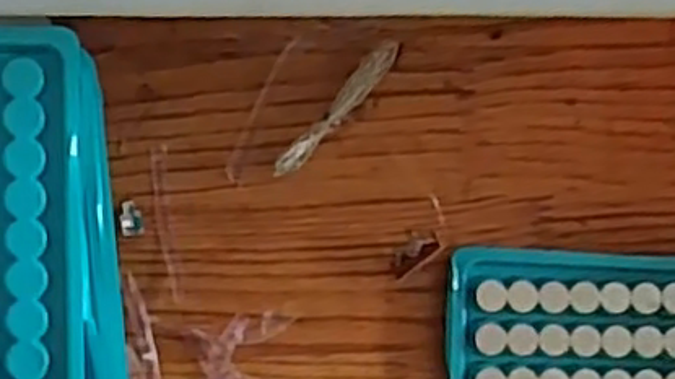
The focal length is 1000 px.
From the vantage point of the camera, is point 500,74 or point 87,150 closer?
point 87,150

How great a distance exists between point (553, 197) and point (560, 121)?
1.17 inches

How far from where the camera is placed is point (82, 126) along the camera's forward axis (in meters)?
0.289

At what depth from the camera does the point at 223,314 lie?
359 millimetres

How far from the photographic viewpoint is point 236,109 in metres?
0.371

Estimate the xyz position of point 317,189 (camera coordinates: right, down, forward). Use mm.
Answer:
(-7, 0, 370)

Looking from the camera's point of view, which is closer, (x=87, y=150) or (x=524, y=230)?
(x=87, y=150)

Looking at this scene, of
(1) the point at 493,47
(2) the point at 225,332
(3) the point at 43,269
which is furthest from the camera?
(1) the point at 493,47

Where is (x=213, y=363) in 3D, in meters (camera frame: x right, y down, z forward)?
(-0.045, 0.063, 0.358)

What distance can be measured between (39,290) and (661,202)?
0.790 ft

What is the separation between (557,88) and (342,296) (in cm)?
11.6

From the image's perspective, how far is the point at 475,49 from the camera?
39.1 centimetres

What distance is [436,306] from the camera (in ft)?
1.225

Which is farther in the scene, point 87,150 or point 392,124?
point 392,124

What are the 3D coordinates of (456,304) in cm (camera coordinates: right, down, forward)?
(4.3, 4.2, 36.7)

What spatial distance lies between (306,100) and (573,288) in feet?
0.392

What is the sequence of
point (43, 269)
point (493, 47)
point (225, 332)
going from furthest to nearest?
1. point (493, 47)
2. point (225, 332)
3. point (43, 269)

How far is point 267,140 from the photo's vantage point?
371mm

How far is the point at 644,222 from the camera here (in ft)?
1.294

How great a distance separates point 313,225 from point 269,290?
29mm

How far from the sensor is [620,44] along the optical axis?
15.78 inches

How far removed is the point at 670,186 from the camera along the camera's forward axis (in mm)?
398

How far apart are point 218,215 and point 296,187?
0.100ft
